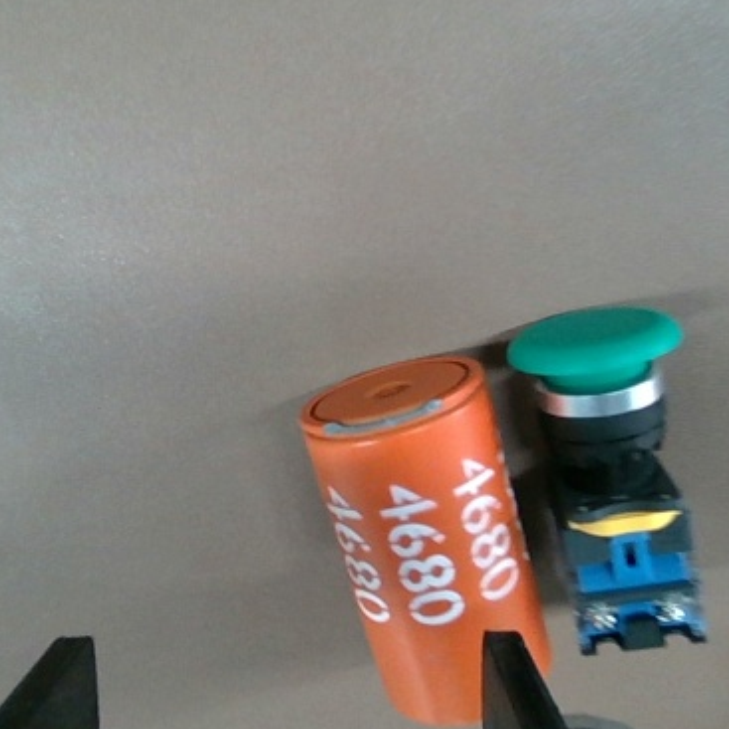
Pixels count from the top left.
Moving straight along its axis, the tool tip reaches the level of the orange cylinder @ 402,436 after 0.5 cm.
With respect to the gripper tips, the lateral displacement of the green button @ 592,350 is 6.7 cm to the right.
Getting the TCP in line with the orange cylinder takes 2.4 cm to the right and 4.8 cm up.
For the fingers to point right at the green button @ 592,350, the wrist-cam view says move up.
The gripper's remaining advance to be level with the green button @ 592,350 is 1.3 cm.
